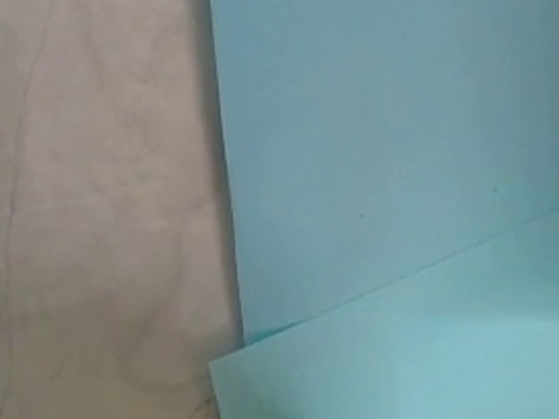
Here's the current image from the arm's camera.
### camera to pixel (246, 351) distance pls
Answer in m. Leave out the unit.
0.091

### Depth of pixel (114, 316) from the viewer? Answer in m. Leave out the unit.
0.084

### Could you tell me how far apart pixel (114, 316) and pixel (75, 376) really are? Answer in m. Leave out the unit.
0.007

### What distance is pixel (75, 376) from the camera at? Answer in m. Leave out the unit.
0.083

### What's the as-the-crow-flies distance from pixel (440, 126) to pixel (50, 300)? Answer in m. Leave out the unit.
0.050

